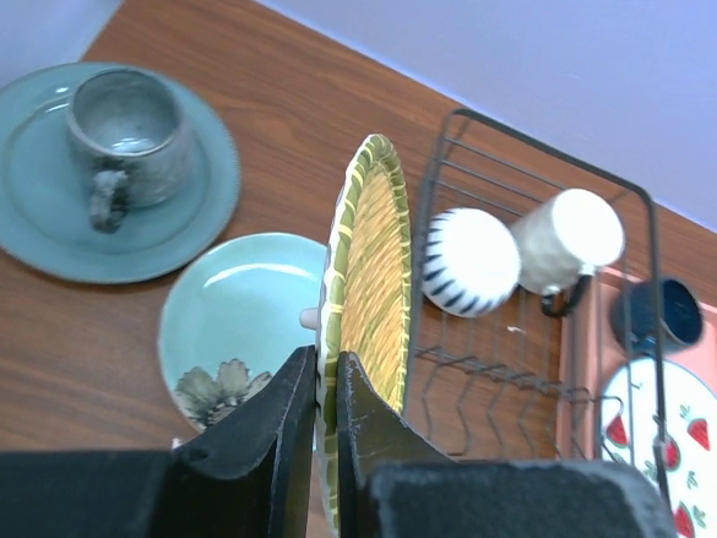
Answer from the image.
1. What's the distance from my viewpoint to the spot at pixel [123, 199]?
0.385 m
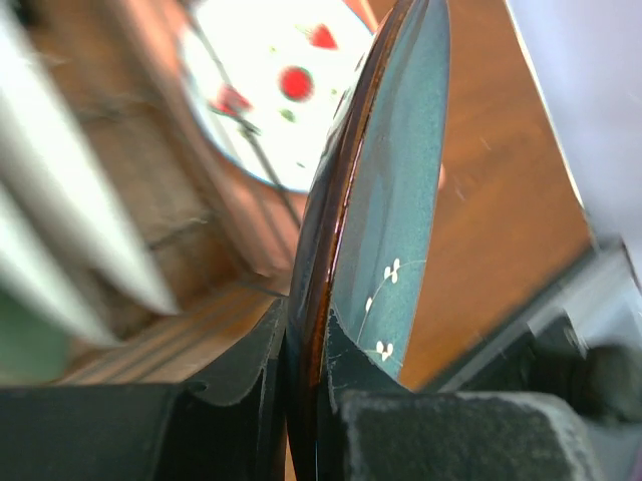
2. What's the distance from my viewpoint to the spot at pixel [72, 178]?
0.304 m
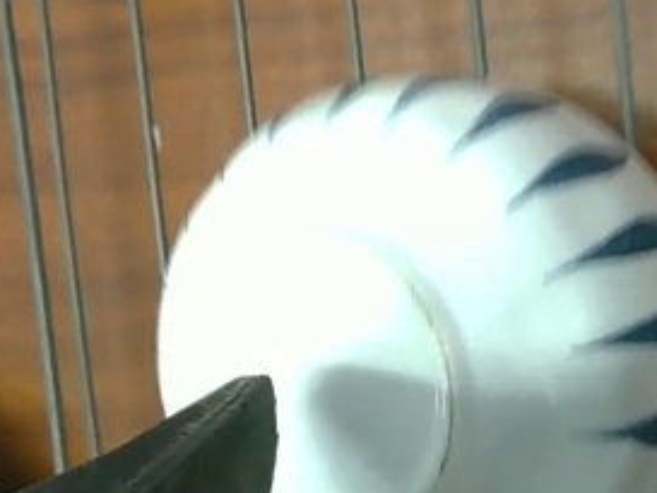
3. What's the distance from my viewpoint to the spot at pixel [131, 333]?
0.284 m
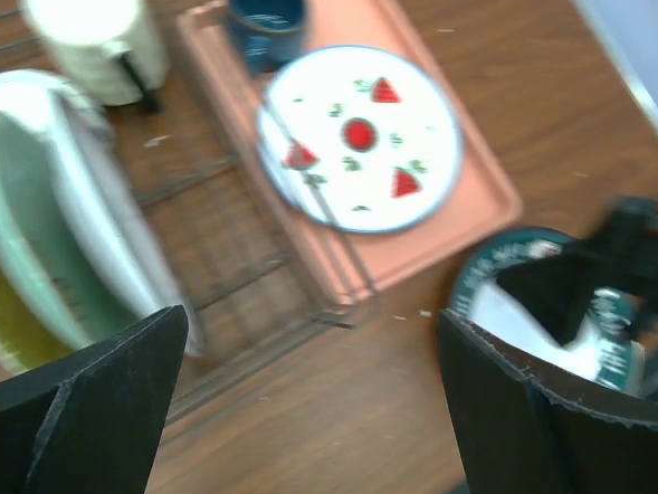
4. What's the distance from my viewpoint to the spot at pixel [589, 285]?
0.262 m
